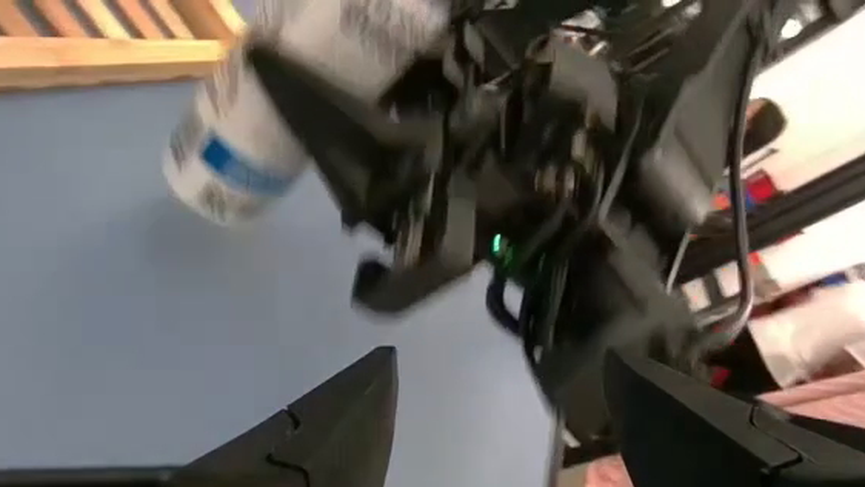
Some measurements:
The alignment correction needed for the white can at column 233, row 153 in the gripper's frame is 10.8 centimetres to the left and 3.5 centimetres up.
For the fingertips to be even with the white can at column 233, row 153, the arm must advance 12.7 centimetres.
